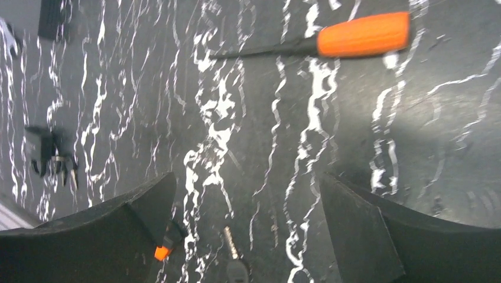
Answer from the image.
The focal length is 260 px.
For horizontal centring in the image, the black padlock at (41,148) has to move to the right.
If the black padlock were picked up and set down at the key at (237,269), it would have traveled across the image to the right.
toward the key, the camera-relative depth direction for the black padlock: closer
